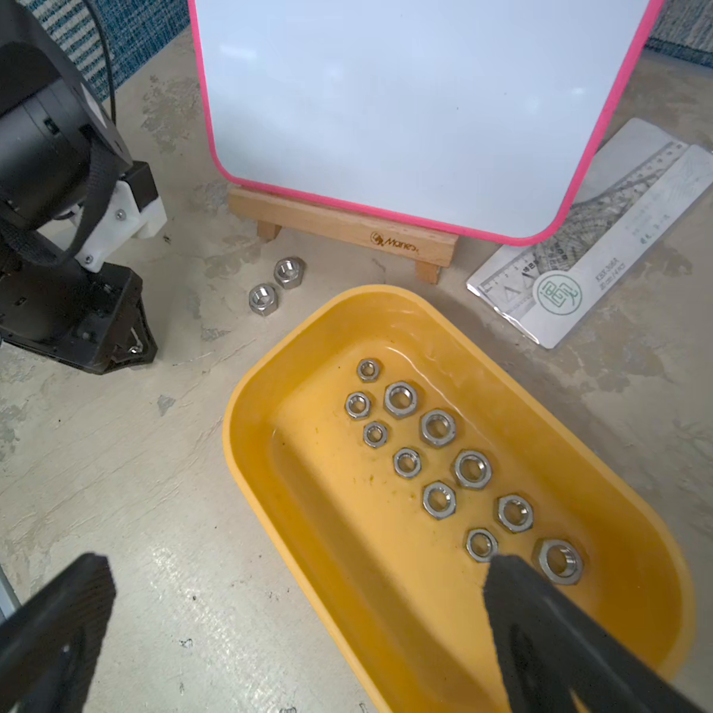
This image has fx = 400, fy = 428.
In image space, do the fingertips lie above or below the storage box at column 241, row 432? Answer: below
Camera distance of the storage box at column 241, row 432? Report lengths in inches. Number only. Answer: 11.1
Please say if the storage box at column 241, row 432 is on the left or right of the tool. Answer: left
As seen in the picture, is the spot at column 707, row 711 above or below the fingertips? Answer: below
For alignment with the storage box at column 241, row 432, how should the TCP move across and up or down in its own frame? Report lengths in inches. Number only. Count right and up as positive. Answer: -1.6, -3.3
